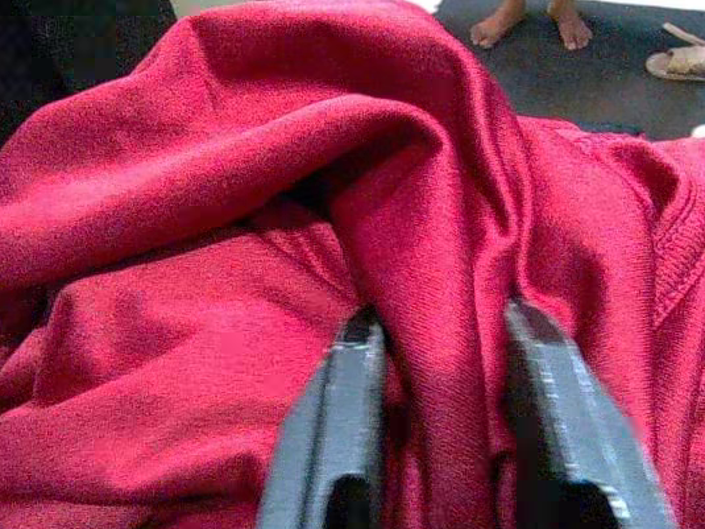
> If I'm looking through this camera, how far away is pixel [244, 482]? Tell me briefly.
Somewhere near 9.3 centimeters.
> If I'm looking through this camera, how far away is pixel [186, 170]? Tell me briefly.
Somewhere near 10.9 centimeters.
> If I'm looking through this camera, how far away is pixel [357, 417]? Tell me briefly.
Somewhere near 7.5 centimeters.
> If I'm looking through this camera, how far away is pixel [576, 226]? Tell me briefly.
Somewhere near 10.2 centimeters.
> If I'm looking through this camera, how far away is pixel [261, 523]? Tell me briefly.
Somewhere near 6.6 centimeters.
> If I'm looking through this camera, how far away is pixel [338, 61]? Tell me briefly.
Somewhere near 10.9 centimeters.
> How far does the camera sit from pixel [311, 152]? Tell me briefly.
It's 10.3 centimeters away.
